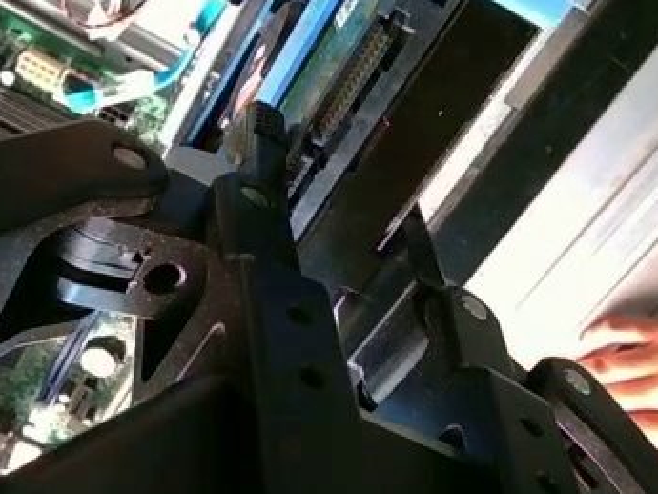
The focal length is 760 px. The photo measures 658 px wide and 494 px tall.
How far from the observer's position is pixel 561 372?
125 mm

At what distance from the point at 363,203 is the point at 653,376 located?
351 mm

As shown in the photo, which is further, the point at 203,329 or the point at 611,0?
the point at 611,0

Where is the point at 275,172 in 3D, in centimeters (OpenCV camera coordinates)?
(-0.9, -1.3, 13.0)

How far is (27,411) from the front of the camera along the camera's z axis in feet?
1.49

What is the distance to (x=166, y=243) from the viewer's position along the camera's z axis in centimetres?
11.2

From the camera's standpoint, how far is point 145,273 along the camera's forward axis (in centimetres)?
11.4

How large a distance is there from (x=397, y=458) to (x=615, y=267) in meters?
0.39

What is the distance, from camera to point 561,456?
3.73 inches

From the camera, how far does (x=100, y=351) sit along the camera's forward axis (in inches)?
16.89

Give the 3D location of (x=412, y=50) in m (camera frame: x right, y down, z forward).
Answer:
(0.015, -0.035, 0.136)

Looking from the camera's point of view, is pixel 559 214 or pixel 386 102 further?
pixel 559 214

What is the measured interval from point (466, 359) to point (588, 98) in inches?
4.95

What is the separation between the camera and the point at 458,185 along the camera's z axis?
0.23 m

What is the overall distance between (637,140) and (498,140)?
0.741 feet

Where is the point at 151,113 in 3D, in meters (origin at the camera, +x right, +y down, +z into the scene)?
(-0.088, -0.066, 0.368)

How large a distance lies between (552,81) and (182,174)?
5.03 inches

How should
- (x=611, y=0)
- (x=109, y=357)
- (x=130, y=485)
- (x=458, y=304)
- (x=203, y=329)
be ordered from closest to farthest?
(x=130, y=485)
(x=203, y=329)
(x=458, y=304)
(x=611, y=0)
(x=109, y=357)

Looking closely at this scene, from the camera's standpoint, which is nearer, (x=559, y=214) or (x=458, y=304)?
(x=458, y=304)

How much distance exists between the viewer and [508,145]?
220mm

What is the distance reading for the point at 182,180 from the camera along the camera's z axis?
0.12 m

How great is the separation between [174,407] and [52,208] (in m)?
0.03

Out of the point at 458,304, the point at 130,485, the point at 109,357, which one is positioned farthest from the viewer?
the point at 109,357
